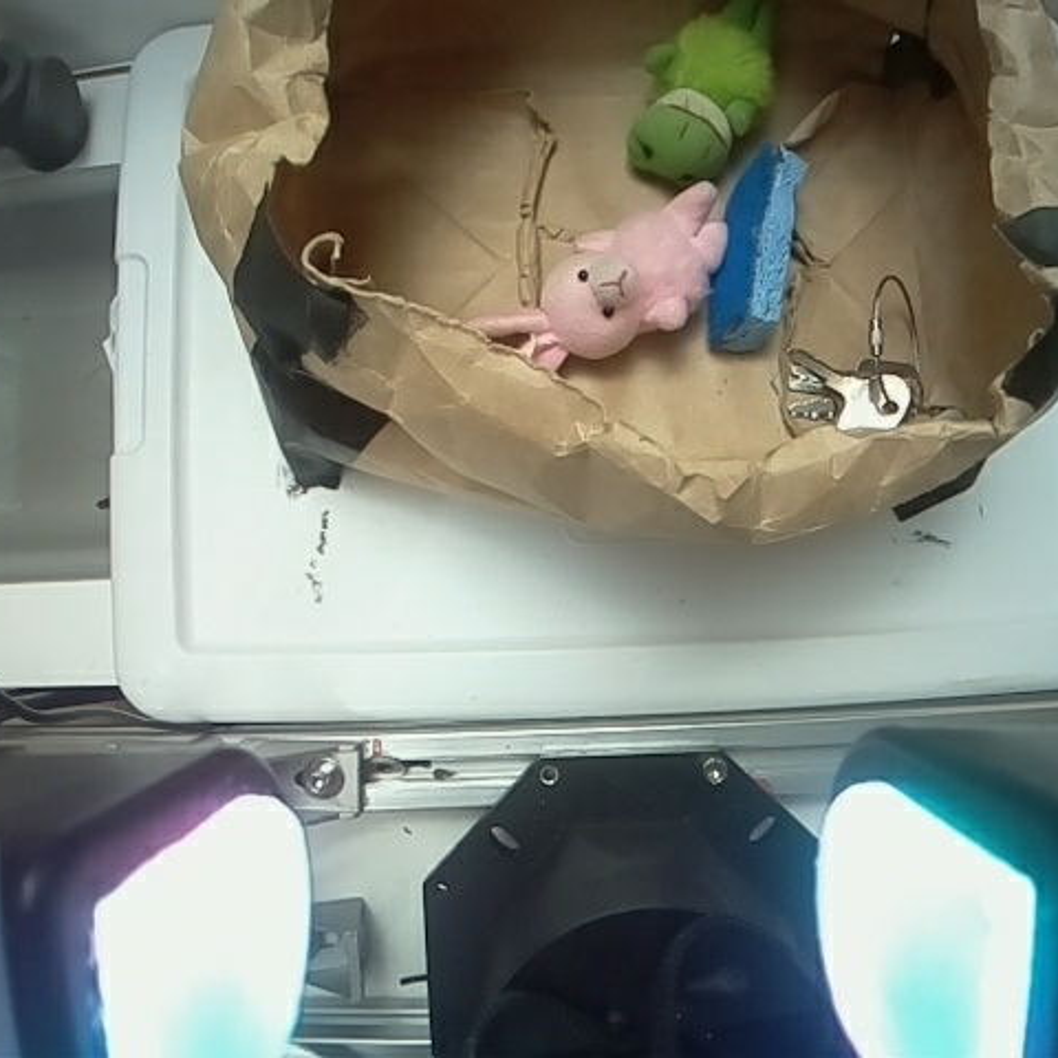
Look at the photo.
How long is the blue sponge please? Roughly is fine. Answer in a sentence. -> It measures roughly 3 inches.
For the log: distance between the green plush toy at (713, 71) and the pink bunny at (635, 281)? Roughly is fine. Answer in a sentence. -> The distance is about 4 inches.
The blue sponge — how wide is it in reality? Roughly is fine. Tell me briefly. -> roughly 1 inch
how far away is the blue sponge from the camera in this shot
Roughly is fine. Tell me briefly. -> 11 inches from the camera.
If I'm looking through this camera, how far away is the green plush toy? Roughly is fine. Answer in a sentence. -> I'd estimate 11 inches.
